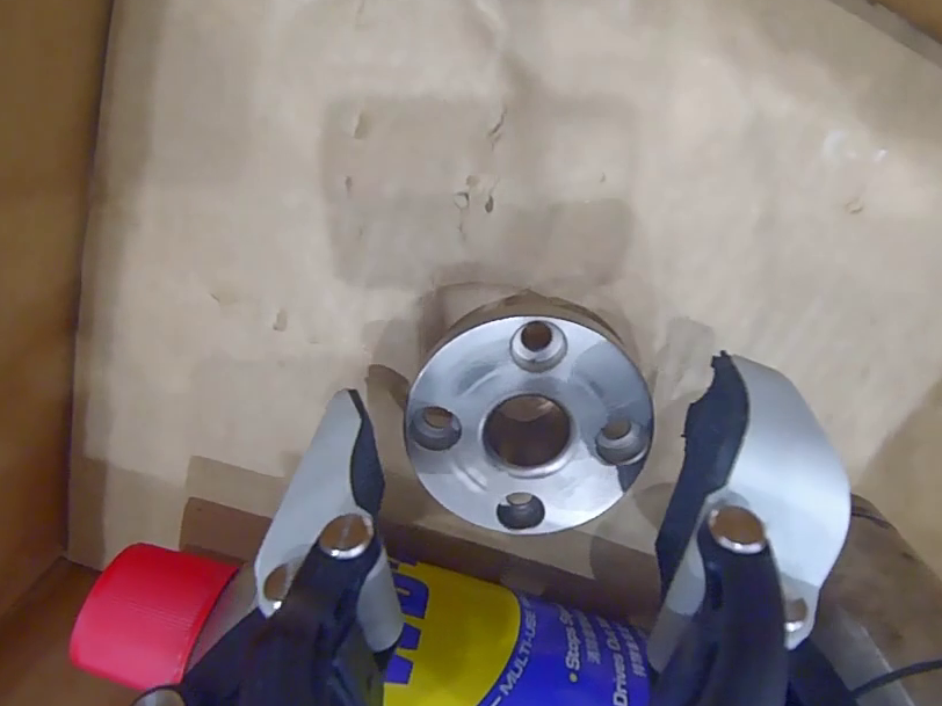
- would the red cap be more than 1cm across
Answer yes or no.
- yes
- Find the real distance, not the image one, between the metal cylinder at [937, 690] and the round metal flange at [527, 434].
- 9.6cm
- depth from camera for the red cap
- 12.4cm
